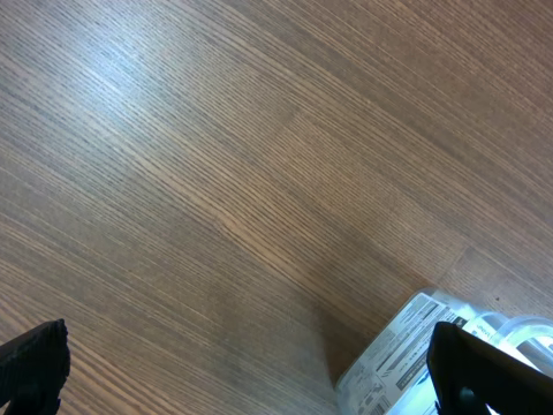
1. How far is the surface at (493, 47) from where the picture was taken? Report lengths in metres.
Close to 0.279 m.
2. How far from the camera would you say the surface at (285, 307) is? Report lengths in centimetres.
Looks like 26.9 cm.
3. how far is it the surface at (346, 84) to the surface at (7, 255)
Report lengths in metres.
Estimated: 0.258 m.
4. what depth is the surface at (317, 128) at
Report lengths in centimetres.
26.3 cm, roughly.
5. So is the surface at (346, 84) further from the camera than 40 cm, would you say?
no
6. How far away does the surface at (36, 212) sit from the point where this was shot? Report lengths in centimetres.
23.8 cm.
